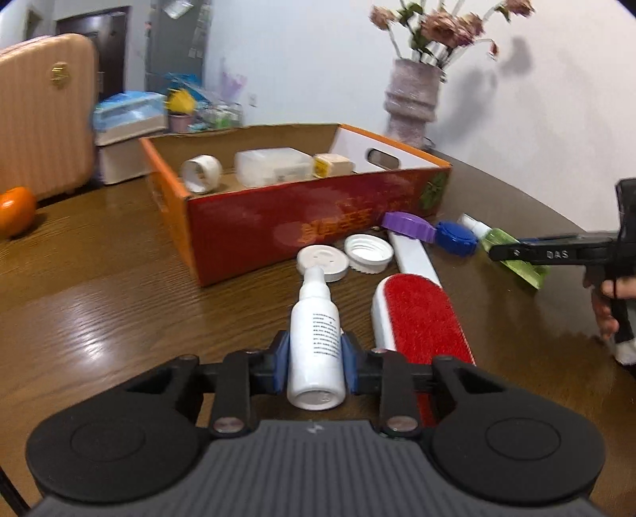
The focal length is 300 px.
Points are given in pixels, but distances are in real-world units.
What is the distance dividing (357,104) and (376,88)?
11.9cm

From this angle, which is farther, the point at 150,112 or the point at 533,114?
the point at 533,114

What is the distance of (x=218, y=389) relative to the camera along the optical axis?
0.075m

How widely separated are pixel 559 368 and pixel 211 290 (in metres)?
0.285

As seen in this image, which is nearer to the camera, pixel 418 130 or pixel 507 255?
pixel 507 255

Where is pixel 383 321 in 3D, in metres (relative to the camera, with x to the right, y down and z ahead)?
(0.039, 0.032, 0.168)

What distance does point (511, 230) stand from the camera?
0.387 meters

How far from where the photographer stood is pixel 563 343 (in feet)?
0.644

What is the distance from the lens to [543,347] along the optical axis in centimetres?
19.2

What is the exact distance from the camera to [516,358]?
18.1cm

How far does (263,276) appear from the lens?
22.8cm

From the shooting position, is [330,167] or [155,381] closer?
[155,381]

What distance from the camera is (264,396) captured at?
0.142m

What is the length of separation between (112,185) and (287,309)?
0.341 metres

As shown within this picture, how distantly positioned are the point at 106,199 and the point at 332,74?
1.147 meters

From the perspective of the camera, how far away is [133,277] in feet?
0.667

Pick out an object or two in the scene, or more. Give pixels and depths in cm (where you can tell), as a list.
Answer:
- pink suitcase [44, 115]
- small yellow box [332, 164]: 38.9 cm
- tape roll [202, 172]: 32.0 cm
- white spray bottle [315, 342]: 13.2 cm
- orange cardboard box [302, 227]: 23.7 cm
- red lint brush [421, 314]: 17.0 cm

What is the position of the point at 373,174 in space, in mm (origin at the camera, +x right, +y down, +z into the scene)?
(50, -80, 252)
